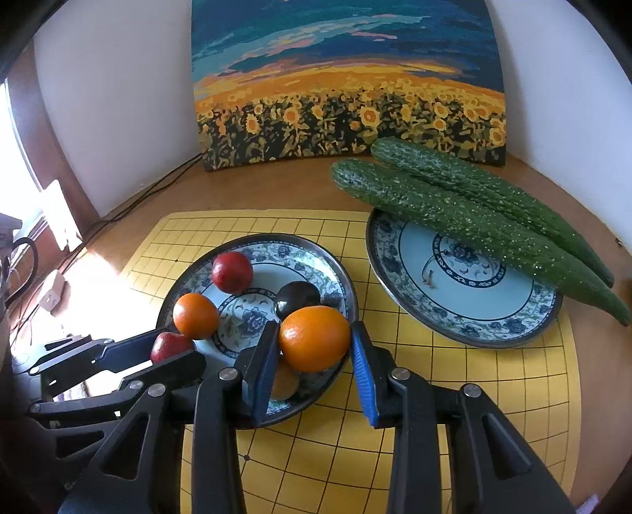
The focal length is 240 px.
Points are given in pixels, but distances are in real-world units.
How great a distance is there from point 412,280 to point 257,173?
264 mm

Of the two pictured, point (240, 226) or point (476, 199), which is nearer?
point (476, 199)

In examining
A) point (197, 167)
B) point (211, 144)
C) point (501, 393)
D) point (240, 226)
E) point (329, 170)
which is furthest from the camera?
point (197, 167)

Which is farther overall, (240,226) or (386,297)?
(240,226)

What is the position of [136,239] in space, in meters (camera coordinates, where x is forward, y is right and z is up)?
(0.274, -0.256, 0.037)

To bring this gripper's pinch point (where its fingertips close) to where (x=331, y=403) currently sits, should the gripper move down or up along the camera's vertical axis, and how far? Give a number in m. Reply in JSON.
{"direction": "down", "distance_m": 0.042}

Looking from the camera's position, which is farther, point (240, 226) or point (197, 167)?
point (197, 167)

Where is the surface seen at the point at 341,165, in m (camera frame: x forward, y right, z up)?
(0.188, 0.020, 0.082)

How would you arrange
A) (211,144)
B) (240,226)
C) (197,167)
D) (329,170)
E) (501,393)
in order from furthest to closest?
(197,167) → (211,144) → (329,170) → (240,226) → (501,393)

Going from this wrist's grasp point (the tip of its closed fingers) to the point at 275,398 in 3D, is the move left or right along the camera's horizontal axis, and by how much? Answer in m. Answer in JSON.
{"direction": "left", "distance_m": 0.023}

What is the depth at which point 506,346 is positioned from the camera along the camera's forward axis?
10.3cm

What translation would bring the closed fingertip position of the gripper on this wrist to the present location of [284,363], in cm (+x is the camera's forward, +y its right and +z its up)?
(-1.7, -1.7, -1.2)

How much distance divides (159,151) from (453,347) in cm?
55.0

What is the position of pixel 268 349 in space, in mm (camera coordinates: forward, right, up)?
(94, -20, -35)

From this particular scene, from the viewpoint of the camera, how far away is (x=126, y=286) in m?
0.208

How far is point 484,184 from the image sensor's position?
15.2 cm

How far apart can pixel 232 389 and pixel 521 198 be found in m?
0.218

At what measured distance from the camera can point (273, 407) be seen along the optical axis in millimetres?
113

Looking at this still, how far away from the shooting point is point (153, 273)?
215mm

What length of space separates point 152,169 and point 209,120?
18.6cm

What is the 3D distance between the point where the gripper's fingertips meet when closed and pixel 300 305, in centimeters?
1.9

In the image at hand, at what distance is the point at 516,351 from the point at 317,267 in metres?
0.158

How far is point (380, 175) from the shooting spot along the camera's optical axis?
6.67 inches

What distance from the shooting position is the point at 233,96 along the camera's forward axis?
291 mm

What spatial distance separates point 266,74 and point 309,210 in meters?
0.235

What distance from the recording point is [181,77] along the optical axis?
0.300m

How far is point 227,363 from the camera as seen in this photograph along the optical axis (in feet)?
0.461
